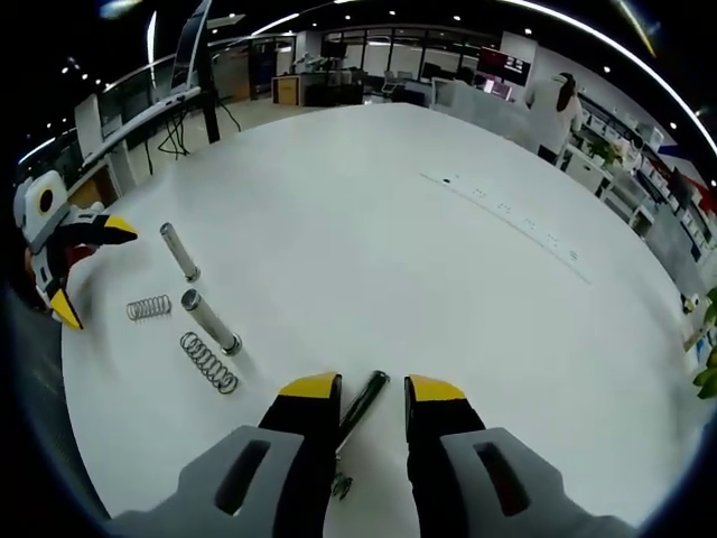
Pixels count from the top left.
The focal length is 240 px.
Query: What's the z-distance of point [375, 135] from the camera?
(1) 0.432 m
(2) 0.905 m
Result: 1
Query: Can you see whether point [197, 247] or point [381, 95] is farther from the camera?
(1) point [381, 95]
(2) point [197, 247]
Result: 1
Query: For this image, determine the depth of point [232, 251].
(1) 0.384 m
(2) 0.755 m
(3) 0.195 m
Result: 3
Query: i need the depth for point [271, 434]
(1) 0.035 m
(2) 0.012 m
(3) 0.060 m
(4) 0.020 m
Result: 3
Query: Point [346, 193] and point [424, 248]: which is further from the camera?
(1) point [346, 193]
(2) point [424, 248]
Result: 1
